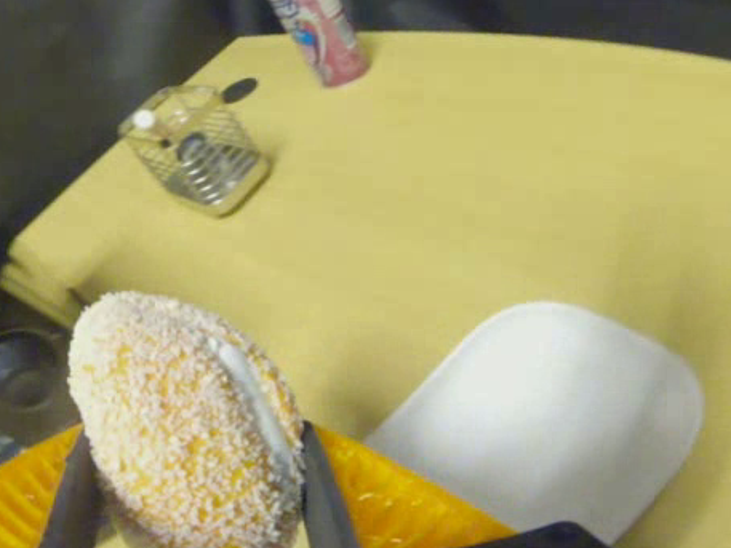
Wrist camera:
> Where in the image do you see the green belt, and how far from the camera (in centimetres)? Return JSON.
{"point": null, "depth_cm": null}
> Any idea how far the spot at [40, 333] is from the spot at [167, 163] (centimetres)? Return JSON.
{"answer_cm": 24.7}
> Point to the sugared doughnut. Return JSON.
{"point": [183, 433]}
